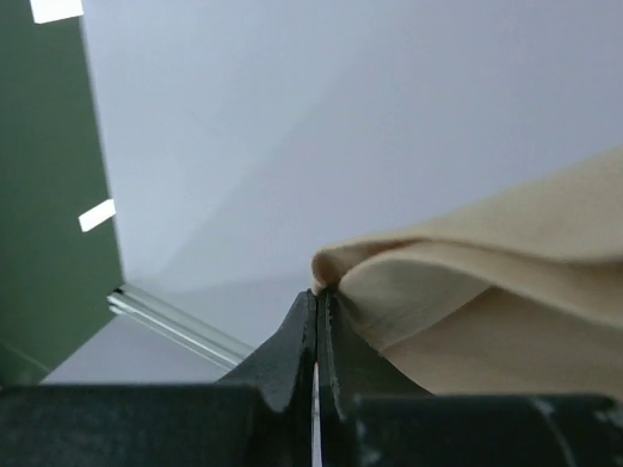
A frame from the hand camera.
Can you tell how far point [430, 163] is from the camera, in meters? Point [430, 163] sits about 0.351 m away.
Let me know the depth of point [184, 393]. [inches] I'd estimate 1.3 in.
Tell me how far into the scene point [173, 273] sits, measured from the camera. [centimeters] 58.4 cm, roughly.
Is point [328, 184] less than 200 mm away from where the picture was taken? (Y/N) N
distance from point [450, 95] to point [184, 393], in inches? That's roughly 12.7 in.
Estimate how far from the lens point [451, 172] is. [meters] It's 0.346 m away.
